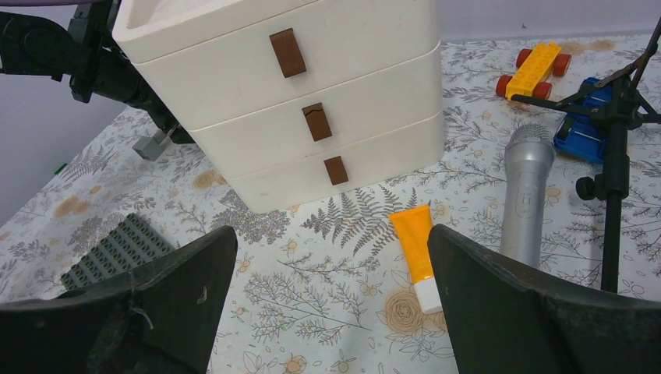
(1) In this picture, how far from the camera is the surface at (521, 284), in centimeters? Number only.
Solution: 8.0
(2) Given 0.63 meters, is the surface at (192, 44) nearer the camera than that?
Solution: Yes.
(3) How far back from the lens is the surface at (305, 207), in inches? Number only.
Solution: 17.2
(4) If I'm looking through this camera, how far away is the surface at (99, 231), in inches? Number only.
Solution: 20.6
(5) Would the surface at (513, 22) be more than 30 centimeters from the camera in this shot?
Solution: Yes.
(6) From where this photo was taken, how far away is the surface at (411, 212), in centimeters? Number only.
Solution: 37.9
